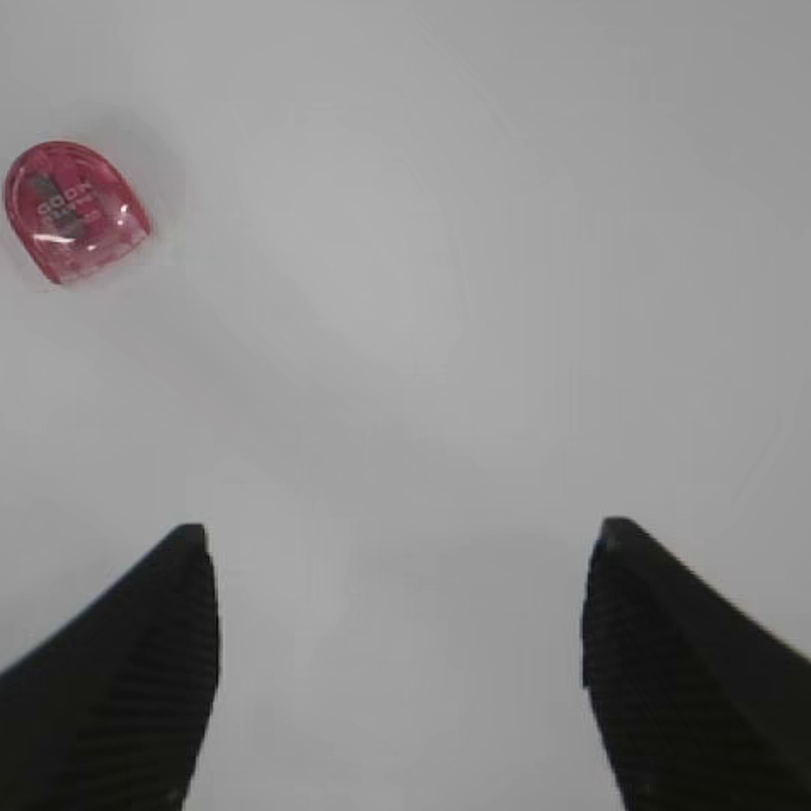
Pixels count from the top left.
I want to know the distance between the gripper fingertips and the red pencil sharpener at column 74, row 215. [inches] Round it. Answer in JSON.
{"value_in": 8}
